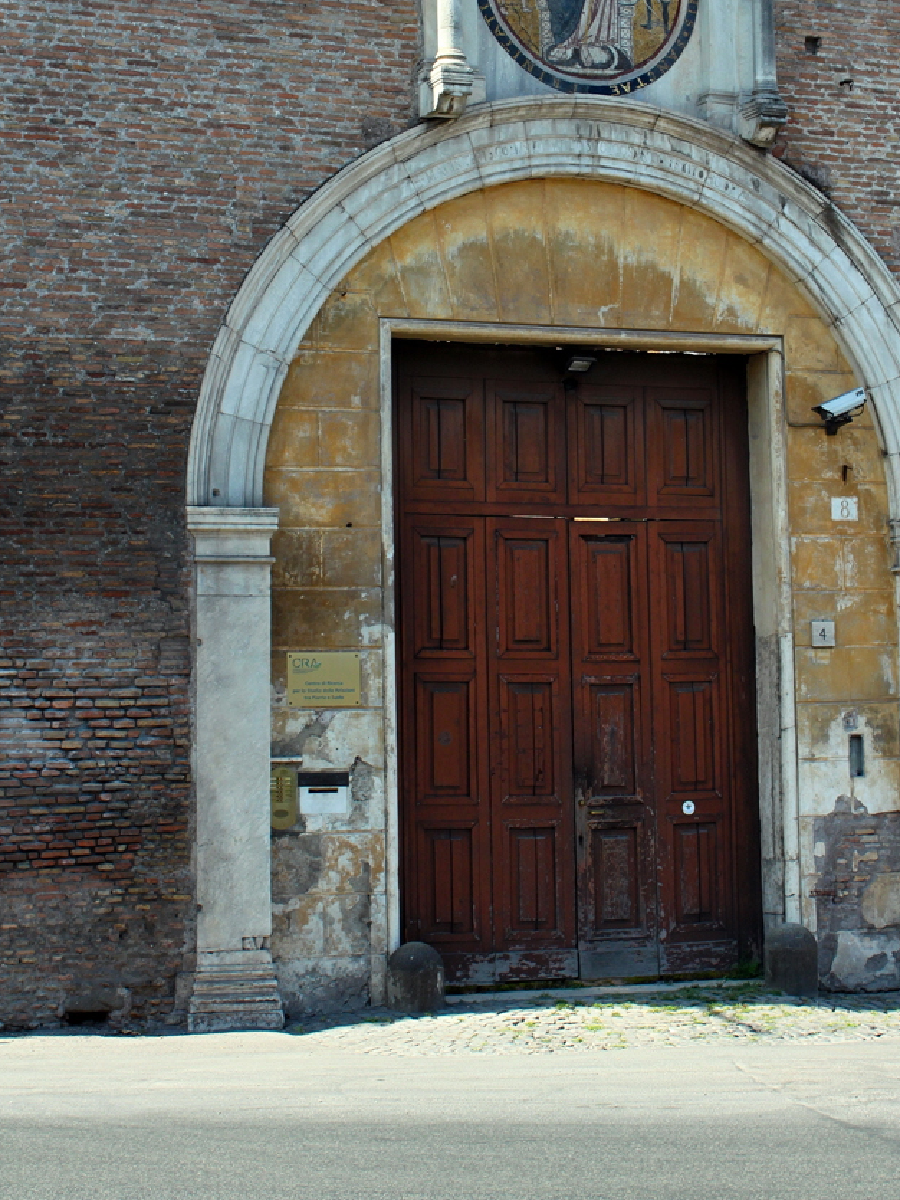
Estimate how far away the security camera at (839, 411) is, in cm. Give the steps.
Edges: (814, 412), (865, 391)
True size ≈ 32.6 cm
Size in pixels = √((865 − 814)² + (412 − 391)²) = 55 px
Focal length ≈ 1870 px
Distance = focal length × true size ÷ size in pixels = 1870 × 32.6 ÷ 55 = 1108.4 cm
